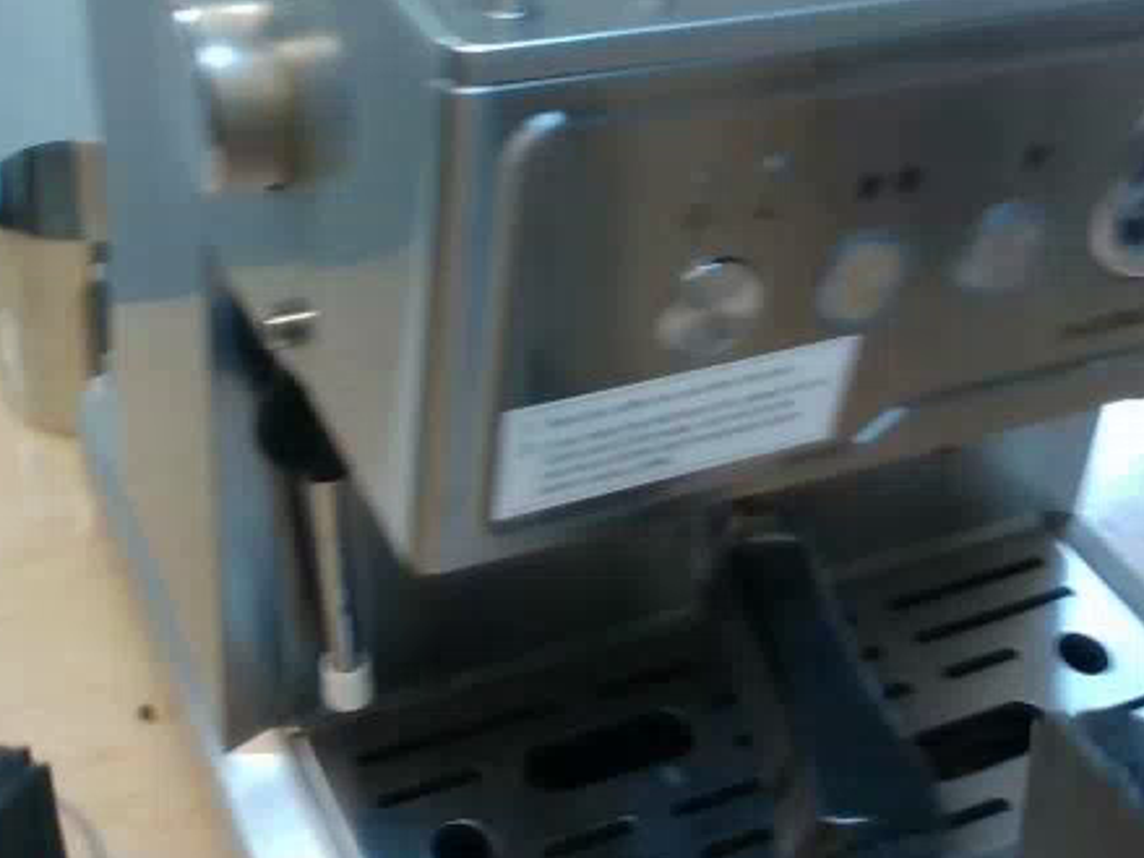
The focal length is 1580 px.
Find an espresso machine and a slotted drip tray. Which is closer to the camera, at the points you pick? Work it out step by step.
Espresso machine: pixel (613, 204), depth ≈ 22.9 cm
Slotted drip tray: pixel (561, 833), depth ≈ 43.7 cm
Compare the depths: 22.9 < 43.7
Closer: espresso machine
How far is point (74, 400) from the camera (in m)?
0.600
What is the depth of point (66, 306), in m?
0.574
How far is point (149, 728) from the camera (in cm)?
51.7
